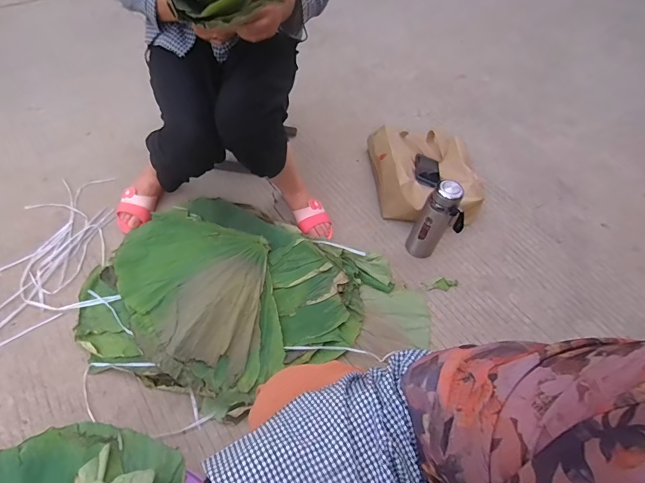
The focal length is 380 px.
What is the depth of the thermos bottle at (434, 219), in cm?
104.3
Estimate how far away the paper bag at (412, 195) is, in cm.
126.7
